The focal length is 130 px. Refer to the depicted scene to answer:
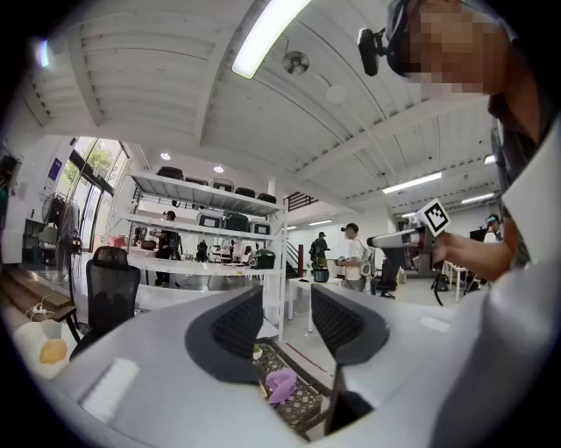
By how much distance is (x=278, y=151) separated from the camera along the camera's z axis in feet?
7.085

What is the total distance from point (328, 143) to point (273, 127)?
88.7 centimetres

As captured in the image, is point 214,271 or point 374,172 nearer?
point 214,271

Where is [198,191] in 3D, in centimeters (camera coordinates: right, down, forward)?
(-93.7, -34.6, 130.7)

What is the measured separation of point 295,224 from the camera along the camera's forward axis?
21.055 feet

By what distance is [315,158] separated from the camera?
228.6 centimetres

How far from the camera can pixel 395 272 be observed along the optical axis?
2.674 metres

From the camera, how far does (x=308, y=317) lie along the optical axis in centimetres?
220.6

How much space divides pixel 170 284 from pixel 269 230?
8.916 ft

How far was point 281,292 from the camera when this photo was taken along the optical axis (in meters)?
1.585

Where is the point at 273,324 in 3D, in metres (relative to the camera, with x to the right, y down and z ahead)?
(-0.135, 1.586, 1.738)

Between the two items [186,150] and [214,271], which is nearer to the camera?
[214,271]

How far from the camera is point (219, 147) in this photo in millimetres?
1928

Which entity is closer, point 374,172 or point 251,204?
point 251,204

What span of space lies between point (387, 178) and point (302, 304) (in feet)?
11.537

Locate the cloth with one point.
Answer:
(281,385)

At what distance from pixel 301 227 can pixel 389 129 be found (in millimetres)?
5557

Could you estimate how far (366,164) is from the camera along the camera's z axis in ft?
6.837
